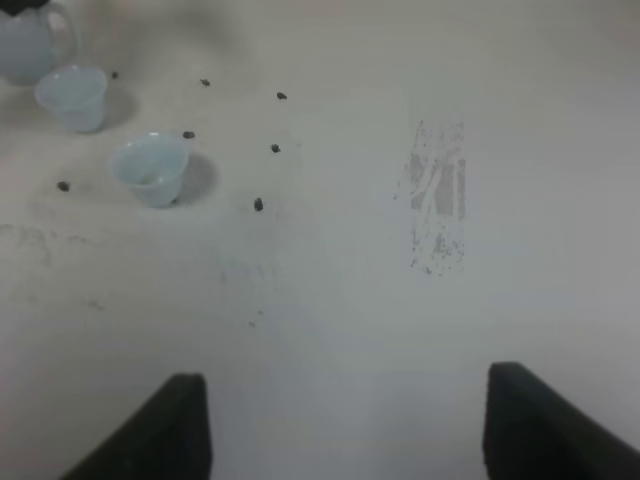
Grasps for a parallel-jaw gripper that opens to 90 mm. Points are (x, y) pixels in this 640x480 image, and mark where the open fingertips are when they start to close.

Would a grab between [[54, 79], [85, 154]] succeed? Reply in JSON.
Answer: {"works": true}

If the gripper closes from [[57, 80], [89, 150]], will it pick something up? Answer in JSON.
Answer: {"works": true}

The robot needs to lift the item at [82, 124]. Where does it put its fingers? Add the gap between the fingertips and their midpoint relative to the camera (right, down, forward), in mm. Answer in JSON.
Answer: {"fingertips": [[30, 125], [130, 95]], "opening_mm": 66, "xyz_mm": [-161, -76, 341]}

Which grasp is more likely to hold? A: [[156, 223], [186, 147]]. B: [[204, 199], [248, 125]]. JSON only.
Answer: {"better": "A", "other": "slips"}

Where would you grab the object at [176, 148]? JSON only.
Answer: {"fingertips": [[99, 198], [212, 165]]}

